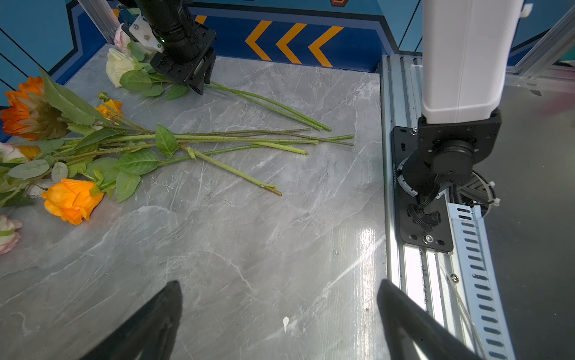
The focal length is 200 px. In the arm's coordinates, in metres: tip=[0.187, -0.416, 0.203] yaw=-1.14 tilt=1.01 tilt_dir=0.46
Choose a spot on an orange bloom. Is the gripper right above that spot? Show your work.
Orange bloom: at (70, 203)
Spot straight below the gripper: (284, 301)
Error right in the picture ≈ -0.300 m
Error up in the picture ≈ 0.114 m
Picture right, in the arm's axes = (cos(yaw), sin(yaw)) = (cos(-1.14), sin(-1.14)) = (0.418, -0.909)
Picture up, in the arm's axes = (-sin(yaw), cos(yaw)) = (0.909, 0.418)
Move = error right × picture right + error up × picture up = -0.300 × (0.418, -0.909) + 0.114 × (0.909, 0.418) = (-0.022, 0.320) m
New position = tip + move = (0.187, -0.416) + (-0.022, 0.320) = (0.165, -0.096) m
Length of the move = √((-0.022)² + 0.320²) = 0.321 m
Lined up (within 0.02 m)? 0.321 ≥ 0.02, so no
